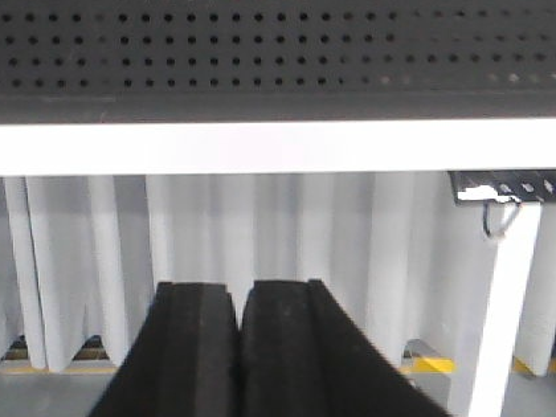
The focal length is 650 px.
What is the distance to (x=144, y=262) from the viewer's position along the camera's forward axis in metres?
1.39

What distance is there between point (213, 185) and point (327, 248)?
271 mm

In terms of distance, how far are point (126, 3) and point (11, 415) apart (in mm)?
1158

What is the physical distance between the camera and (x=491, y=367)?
0.95m

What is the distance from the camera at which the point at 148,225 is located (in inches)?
52.95

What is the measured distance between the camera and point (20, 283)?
133.0cm

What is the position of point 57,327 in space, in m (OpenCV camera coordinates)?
(-0.464, 0.251, 1.383)

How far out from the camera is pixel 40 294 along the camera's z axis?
52.96 inches

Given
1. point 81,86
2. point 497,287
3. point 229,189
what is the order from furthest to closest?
point 229,189 → point 497,287 → point 81,86

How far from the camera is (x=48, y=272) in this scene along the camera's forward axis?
131.8 centimetres

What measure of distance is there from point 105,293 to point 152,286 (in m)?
0.10

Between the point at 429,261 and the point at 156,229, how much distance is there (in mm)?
587

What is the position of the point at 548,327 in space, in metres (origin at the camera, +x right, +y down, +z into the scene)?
(0.571, 0.249, 1.459)

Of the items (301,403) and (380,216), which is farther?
(380,216)

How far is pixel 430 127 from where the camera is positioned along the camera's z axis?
503mm

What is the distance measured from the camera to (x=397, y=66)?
48.6cm

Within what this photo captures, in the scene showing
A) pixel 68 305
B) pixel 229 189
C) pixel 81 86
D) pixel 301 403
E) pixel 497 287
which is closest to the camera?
pixel 301 403

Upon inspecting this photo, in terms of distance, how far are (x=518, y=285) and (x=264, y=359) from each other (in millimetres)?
846

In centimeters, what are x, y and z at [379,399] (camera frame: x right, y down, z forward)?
(1.2, 2.3, 8.2)

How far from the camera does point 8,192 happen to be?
1.24 metres

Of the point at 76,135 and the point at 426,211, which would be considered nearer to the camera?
the point at 76,135

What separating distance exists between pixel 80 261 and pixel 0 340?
0.848 ft

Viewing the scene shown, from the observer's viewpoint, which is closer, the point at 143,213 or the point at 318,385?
the point at 318,385
